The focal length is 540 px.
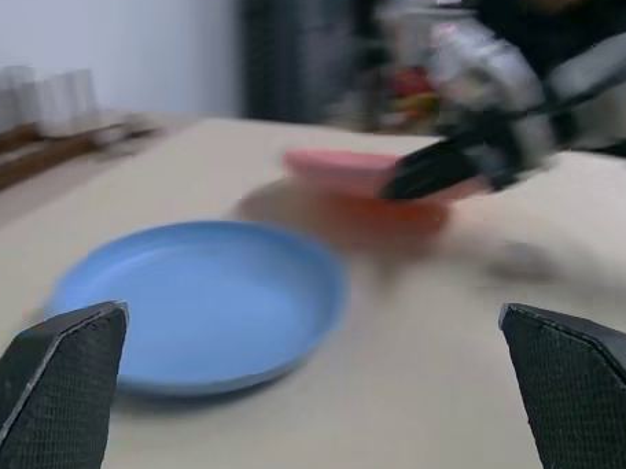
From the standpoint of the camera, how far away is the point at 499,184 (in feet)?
1.281

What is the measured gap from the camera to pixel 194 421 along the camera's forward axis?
268 millimetres

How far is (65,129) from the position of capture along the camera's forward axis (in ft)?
2.412

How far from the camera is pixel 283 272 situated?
1.265 feet

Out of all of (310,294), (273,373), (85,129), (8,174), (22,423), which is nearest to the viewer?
(22,423)

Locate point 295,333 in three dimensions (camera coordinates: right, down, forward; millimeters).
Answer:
(-11, 61, 326)

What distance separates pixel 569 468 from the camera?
0.268ft

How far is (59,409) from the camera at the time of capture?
0.226 ft

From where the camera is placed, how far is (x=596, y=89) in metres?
0.362

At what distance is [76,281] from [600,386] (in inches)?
13.47

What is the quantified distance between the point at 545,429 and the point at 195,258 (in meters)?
0.338

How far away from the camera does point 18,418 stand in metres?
0.059

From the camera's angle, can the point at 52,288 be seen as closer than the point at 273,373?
No

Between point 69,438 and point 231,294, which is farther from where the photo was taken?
point 231,294

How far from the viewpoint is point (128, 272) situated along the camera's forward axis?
1.256 ft

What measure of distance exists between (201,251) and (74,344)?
0.337m

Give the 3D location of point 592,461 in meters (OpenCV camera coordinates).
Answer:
(0.039, 0.032, 0.076)

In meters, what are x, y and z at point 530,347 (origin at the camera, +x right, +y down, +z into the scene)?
(0.038, 0.020, 0.096)

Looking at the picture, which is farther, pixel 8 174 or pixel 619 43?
pixel 8 174

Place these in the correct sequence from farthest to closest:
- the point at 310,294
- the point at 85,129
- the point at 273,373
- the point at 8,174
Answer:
1. the point at 85,129
2. the point at 8,174
3. the point at 310,294
4. the point at 273,373

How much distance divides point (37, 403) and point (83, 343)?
16 mm

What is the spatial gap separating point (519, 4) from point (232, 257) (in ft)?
2.796

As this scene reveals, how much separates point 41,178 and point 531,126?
49.5 centimetres
